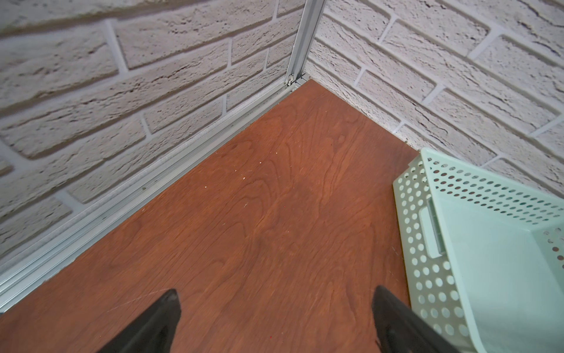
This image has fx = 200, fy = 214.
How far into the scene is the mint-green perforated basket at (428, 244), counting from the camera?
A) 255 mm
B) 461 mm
A)
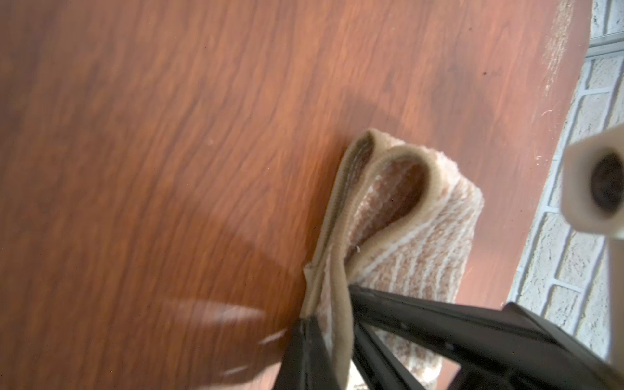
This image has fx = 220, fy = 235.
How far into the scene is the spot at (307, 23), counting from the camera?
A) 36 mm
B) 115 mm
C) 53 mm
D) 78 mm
D)
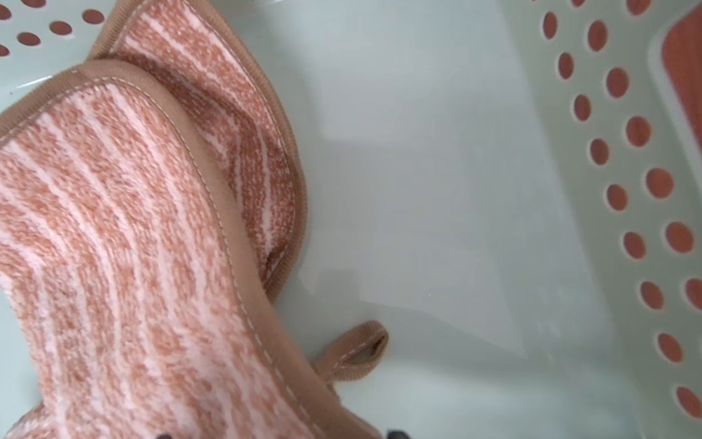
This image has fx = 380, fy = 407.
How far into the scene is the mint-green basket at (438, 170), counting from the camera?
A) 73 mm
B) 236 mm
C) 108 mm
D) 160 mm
D)
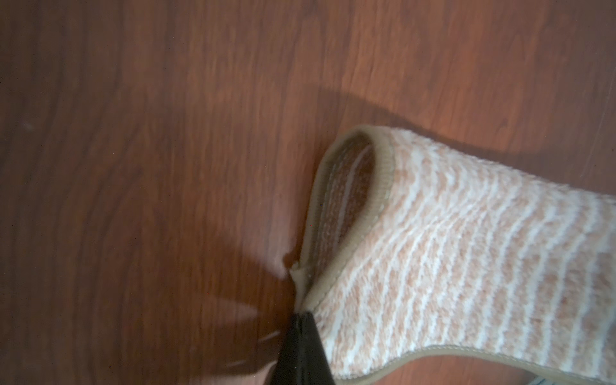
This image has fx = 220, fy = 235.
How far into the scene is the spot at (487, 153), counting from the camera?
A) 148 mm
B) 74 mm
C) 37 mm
A)
